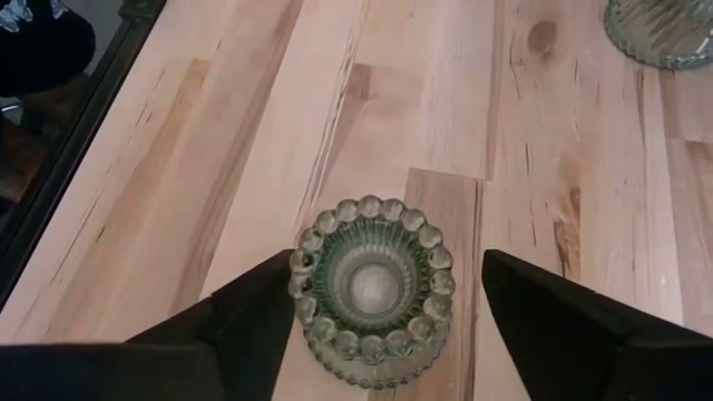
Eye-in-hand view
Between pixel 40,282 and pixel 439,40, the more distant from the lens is pixel 439,40.
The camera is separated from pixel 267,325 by 3.1in.
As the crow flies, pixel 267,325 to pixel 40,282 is 6.8in.
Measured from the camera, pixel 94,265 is 7.2in away.
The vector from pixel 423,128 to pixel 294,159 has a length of 2.9in.
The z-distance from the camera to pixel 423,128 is 8.0in.
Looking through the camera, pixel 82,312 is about 6.9in away.
